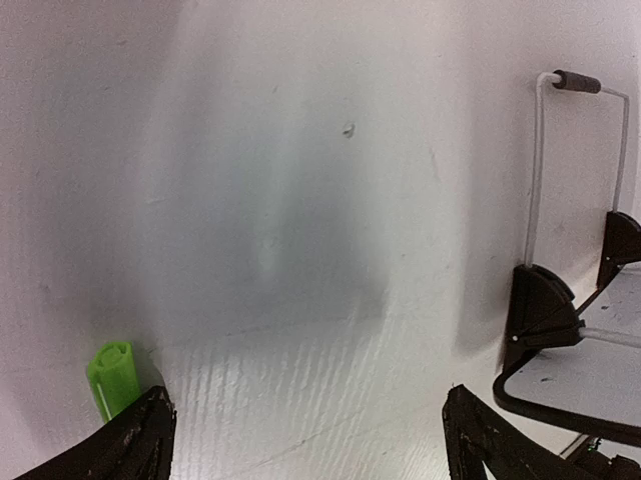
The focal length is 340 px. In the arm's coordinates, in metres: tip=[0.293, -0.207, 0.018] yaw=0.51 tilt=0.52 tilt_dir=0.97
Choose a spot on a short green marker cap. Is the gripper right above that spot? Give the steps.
Short green marker cap: pixel (112, 375)
Where the gripper would land: (286, 373)
Error right in the image ≈ -0.056 m
Error up in the image ≈ 0.015 m
Image right, in the arm's axes = (cos(yaw), sin(yaw)) = (cos(0.51), sin(0.51)) = (0.873, 0.488)
Image up, in the arm's axes = (-sin(yaw), cos(yaw)) = (-0.488, 0.873)
Move = error right × image right + error up × image up = -0.056 × (0.873, 0.488) + 0.015 × (-0.488, 0.873) = (-0.056, -0.014) m
Target = tip + move = (0.293, -0.207) + (-0.056, -0.014) = (0.237, -0.221) m
Distance to move = √((-0.056)² + (-0.014)²) = 0.058 m
Lined up (within 0.02 m)? 0.058 ≥ 0.02, so no
